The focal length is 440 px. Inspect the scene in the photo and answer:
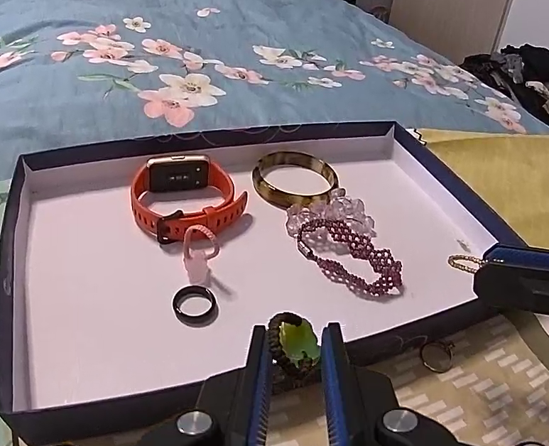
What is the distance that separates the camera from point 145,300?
22.0cm

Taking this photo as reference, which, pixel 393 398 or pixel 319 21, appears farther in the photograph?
pixel 319 21

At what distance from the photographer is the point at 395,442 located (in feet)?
0.240

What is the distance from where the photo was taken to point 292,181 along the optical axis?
32.1 cm

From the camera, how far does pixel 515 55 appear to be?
1494 mm

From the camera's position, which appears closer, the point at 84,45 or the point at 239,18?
the point at 84,45

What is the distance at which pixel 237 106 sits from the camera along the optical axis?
1.835 feet

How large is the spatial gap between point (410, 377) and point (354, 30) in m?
1.067

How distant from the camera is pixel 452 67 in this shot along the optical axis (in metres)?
0.953

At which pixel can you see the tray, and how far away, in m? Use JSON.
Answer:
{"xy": [6, 267], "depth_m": 0.189}

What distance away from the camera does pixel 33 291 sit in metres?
0.211

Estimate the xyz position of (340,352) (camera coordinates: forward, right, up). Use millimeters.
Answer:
(106, 16, -33)

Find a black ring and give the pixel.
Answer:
[194,304]

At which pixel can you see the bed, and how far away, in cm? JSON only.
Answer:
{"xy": [119, 54], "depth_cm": 61.9}

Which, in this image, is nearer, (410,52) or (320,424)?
(320,424)

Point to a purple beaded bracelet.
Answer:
(350, 256)

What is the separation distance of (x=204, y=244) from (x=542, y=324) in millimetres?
220

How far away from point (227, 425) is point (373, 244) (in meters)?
0.211

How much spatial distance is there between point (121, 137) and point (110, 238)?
0.249m

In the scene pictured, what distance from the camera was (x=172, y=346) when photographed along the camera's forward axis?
201 millimetres

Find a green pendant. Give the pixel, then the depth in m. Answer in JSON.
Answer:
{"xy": [298, 343], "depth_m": 0.126}

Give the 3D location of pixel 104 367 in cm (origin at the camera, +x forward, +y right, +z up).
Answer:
(18.6, -8.0, -6.7)

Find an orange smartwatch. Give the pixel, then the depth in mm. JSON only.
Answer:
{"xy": [187, 196], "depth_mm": 290}
